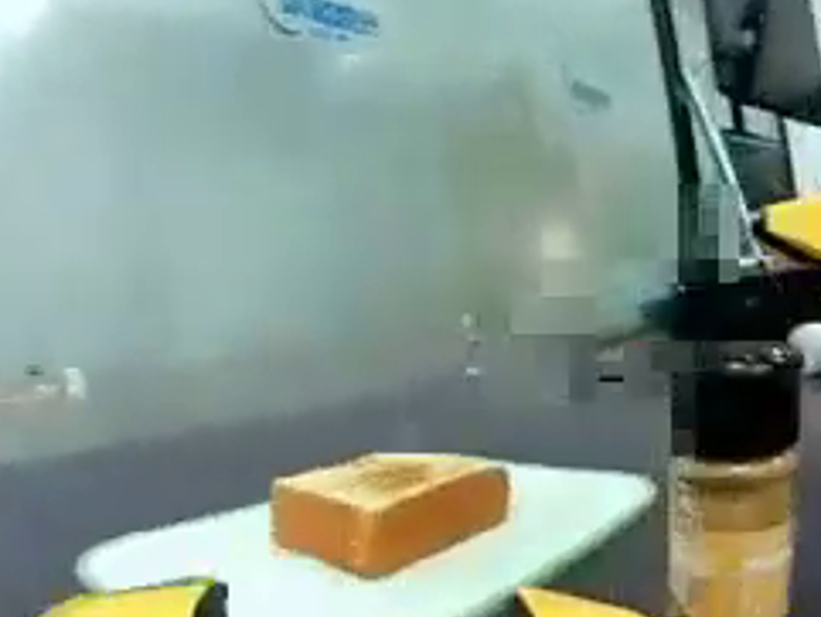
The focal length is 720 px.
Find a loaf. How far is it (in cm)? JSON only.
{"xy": [373, 516], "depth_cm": 30.4}
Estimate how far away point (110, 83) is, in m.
0.748
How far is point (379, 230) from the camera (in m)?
1.033
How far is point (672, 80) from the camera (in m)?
1.002
